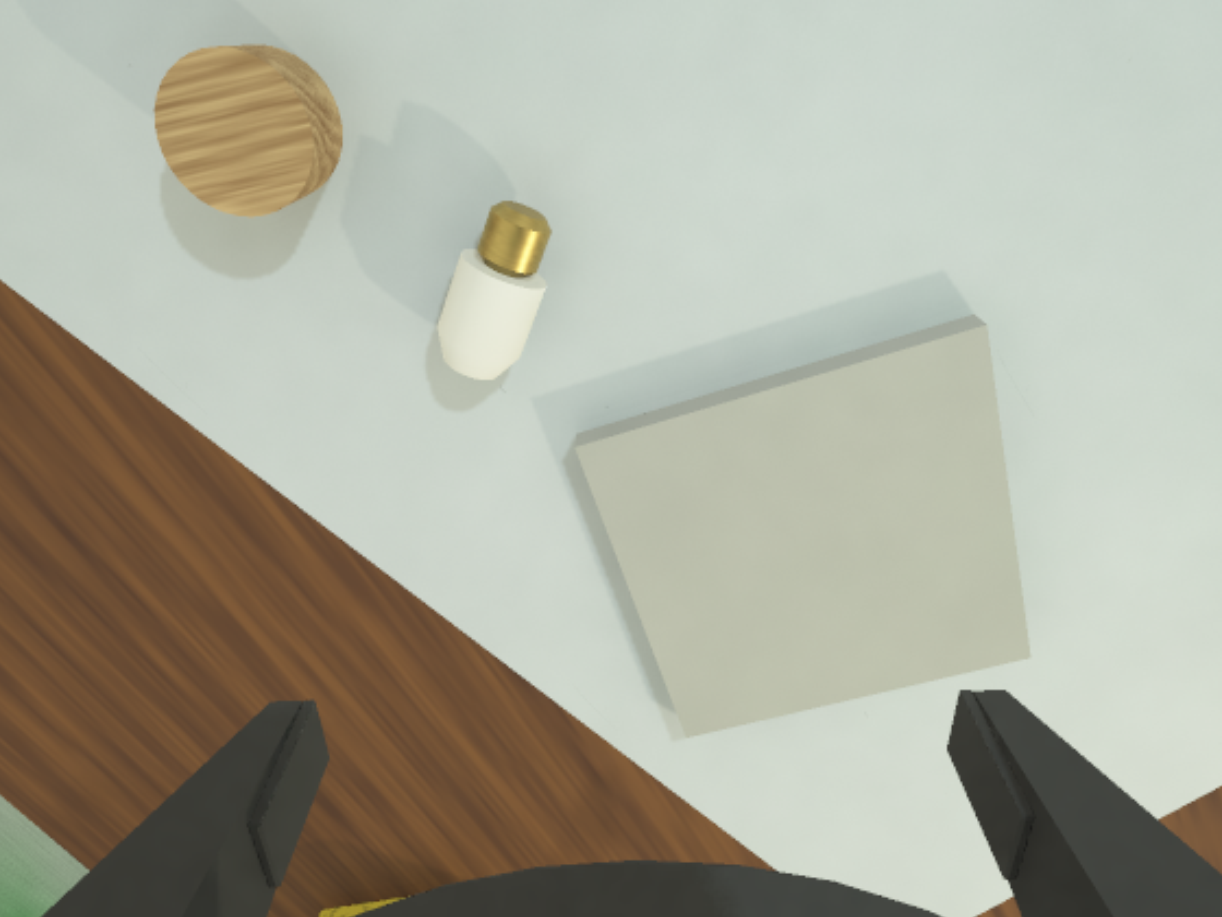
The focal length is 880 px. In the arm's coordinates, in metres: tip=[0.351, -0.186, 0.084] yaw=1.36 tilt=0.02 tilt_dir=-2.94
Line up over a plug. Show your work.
Plug: pixel (496, 293)
Spot straight below the gripper: (632, 403)
Offset right in the image ≈ -0.030 m
Offset up in the image ≈ 0.035 m
Image right, in the arm's axes = (cos(yaw), sin(yaw)) = (cos(1.36), sin(1.36)) = (0.209, 0.978)
Image up, in the arm's axes = (-sin(yaw), cos(yaw)) = (-0.978, 0.209)
Move = offset right * image right + offset up * image up = -0.030 * (0.209, 0.978) + 0.035 * (-0.978, 0.209) = (-0.041, -0.022) m
Goal = tip + move = (0.351, -0.186) + (-0.041, -0.022) = (0.310, -0.208) m
Distance to move = sqrt((-0.041)^2 + (-0.022)^2) = 0.047 m
Already lined up (within 0.02 m)? 0.047 >= 0.02, so no
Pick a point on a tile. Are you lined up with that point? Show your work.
Tile: pixel (819, 529)
Spot straight below the gripper: (632, 403)
Offset right in the image ≈ 0.049 m
Offset up in the image ≈ -0.033 m
Image right, in the arm's axes = (cos(yaw), sin(yaw)) = (cos(1.36), sin(1.36)) = (0.209, 0.978)
Image up, in the arm's axes = (-sin(yaw), cos(yaw)) = (-0.978, 0.209)
Move = offset right * image right + offset up * image up = 0.049 * (0.209, 0.978) + (-0.033) * (-0.978, 0.209) = (0.043, 0.041) m
Goal = tip + move = (0.351, -0.186) + (0.043, 0.041) = (0.394, -0.145) m
Distance to move = sqrt(0.043^2 + 0.041^2) = 0.059 m
Lined up (within 0.02 m)? 0.059 >= 0.02, so no
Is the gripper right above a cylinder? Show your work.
Cylinder: pixel (247, 127)
Spot straight below the gripper: (632, 403)
Offset right in the image ≈ -0.077 m
Offset up in the image ≈ 0.070 m
Image right, in the arm's axes = (cos(yaw), sin(yaw)) = (cos(1.36), sin(1.36)) = (0.209, 0.978)
Image up, in the arm's axes = (-sin(yaw), cos(yaw)) = (-0.978, 0.209)
Move = offset right * image right + offset up * image up = -0.077 * (0.209, 0.978) + 0.070 * (-0.978, 0.209) = (-0.085, -0.061) m
Goal = tip + move = (0.351, -0.186) + (-0.085, -0.061) = (0.266, -0.247) m
Distance to move = sqrt((-0.085)^2 + (-0.061)^2) = 0.105 m
Lined up (within 0.02 m)? 0.105 >= 0.02, so no
